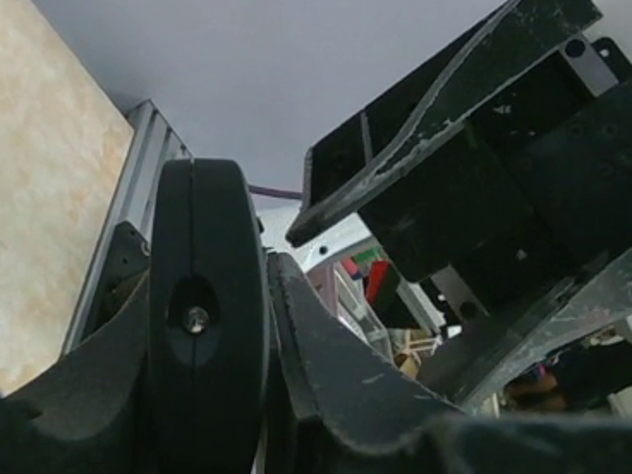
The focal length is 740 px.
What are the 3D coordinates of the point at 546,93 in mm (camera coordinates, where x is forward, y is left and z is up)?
(253, -76, 48)

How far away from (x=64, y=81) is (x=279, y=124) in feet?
0.89

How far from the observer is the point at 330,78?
2.780 feet

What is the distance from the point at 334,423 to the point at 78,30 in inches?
31.56

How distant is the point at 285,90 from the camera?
856 mm

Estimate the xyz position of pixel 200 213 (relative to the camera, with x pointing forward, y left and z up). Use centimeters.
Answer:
(8.5, 1.4, 0.3)

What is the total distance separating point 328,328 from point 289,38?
0.74 meters

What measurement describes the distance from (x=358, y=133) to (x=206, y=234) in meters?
0.17

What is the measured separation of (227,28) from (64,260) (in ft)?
1.10

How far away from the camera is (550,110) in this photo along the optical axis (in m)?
0.25

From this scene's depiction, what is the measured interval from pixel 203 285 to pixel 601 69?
0.655ft

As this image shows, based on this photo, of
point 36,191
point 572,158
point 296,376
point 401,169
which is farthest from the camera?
point 36,191

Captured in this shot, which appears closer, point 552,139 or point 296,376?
point 296,376

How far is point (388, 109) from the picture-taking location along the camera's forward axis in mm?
253

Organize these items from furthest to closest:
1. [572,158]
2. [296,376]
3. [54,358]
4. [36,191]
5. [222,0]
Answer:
[222,0] → [36,191] → [54,358] → [572,158] → [296,376]

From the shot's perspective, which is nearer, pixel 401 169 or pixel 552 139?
pixel 401 169

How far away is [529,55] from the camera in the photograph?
0.23 meters

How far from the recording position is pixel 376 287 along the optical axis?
1.25 meters

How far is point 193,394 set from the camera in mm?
82

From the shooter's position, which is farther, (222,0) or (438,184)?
(222,0)

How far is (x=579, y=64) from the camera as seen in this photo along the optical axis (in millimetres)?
243

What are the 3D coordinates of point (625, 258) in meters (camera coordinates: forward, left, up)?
(0.228, -0.089, -0.006)

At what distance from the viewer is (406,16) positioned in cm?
80.2
